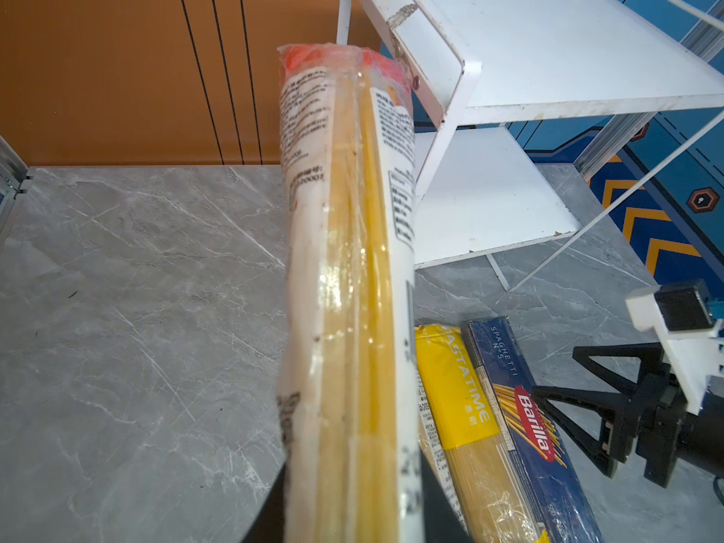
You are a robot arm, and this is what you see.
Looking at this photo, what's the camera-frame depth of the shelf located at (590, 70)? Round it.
That's 0.23 meters.
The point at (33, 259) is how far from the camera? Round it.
Around 0.42 meters.
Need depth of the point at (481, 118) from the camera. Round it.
Depth: 0.19 meters.
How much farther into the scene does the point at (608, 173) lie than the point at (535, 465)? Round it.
I'd say 0.38 meters.
